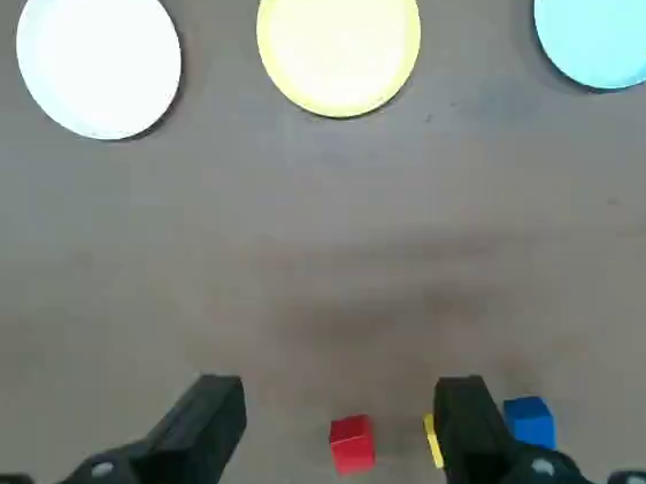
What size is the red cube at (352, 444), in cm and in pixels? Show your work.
Actual size ≈ 6.9 cm
Endpoints: (349, 416), (356, 472)
Size in pixels = √((356 − 349)² + (472 − 416)²) = 56 px
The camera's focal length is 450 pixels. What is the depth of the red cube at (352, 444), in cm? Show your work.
Depth = focal length × actual size ÷ size in pixels = 450 × 6.9 ÷ 56 = 55.4 cm
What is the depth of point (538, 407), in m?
0.575
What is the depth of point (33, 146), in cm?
53.5
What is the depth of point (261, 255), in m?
0.563
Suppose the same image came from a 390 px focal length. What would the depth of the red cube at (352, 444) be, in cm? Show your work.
Depth = focal length × actual size ÷ size in pixels = 390 × 6.9 ÷ 56 = 48.1 cm
